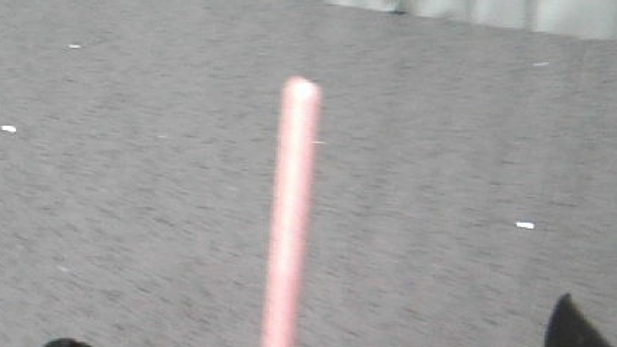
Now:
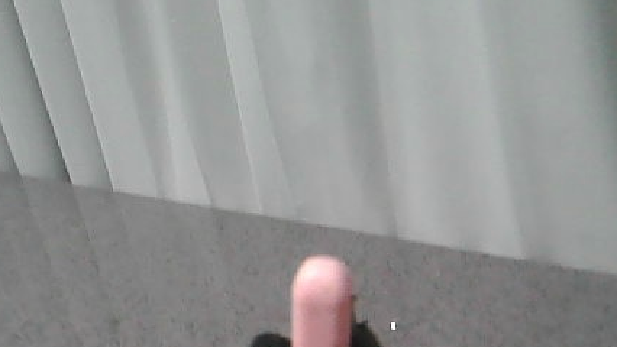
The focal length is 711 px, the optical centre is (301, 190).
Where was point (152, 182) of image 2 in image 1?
out of view
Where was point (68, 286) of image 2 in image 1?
out of view
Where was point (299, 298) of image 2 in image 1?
moved
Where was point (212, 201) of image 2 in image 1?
out of view
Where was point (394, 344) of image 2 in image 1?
[75, 59]
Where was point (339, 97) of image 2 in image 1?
out of view
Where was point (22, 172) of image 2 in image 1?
out of view
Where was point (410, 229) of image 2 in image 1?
out of view
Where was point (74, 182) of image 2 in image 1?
out of view
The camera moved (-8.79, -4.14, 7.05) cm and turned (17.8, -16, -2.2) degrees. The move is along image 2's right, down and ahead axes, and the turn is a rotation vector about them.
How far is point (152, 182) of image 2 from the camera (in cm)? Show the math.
Same point in image 1: out of view, so can't triangulate
Depth ≈ 97.5 cm
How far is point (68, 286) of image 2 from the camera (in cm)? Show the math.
Same point in image 1: out of view, so can't triangulate
Depth ≈ 76.6 cm
